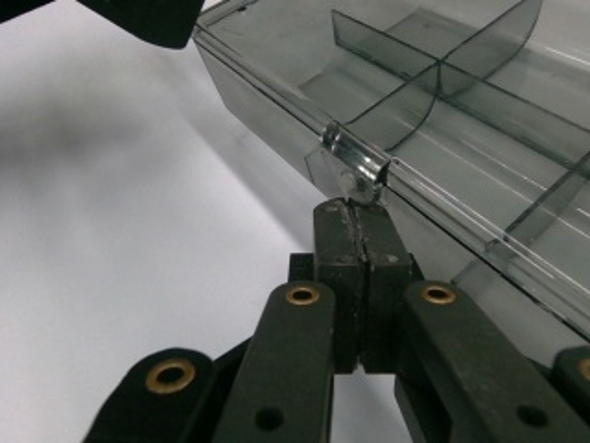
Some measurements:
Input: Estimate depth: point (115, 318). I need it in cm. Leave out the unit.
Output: 14.0
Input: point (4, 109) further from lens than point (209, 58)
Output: yes
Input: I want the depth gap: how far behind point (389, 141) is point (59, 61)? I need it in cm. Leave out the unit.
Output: 11.3
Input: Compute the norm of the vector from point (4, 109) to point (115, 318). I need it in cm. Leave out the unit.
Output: 17.3
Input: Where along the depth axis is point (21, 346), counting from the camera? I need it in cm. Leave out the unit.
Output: 14.3
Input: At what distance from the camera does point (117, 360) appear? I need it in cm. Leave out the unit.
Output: 13.1
